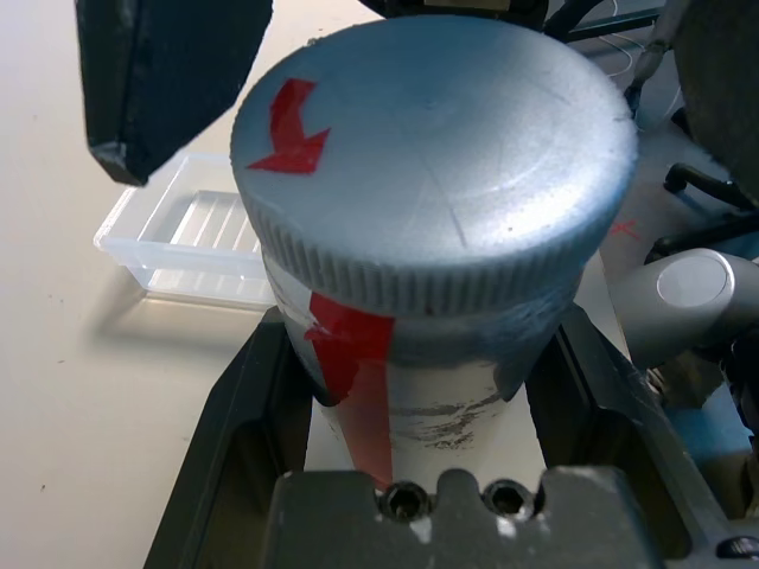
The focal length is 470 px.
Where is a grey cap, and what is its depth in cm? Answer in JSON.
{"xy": [472, 162], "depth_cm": 6.0}
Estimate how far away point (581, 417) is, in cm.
8.1
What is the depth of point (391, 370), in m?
0.071
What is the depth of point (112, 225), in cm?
24.8
